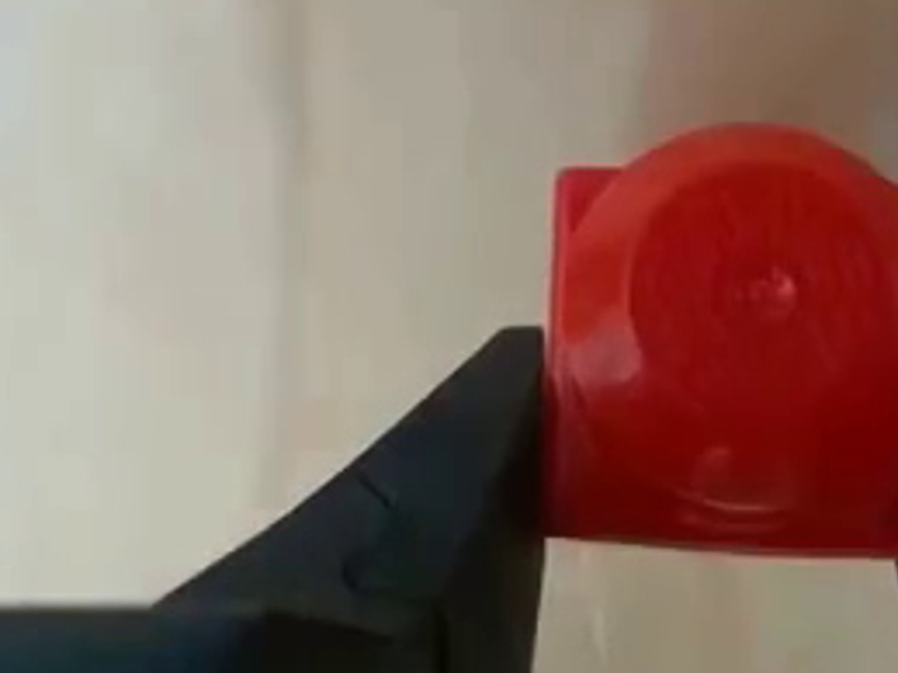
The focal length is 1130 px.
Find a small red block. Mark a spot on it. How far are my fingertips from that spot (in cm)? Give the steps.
Where the fingertips would meet: at (706, 397), depth ≈ 11.0 cm
Small red block: at (733, 348), depth ≈ 7.8 cm
Forward = object depth - fingertip depth = 7.8 - 11.0 = -3.2 cm
Right of the fingertips ≈ -0.1 cm
Down from the fingertips ≈ -0.9 cm
Straight-line distance = √(forward² + right² + down²) = √((-3.2)² + (-0.1)² + (-0.9)²) = 3.3 cm
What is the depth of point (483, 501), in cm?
7.2
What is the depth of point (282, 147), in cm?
14.8
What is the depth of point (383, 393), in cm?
16.9
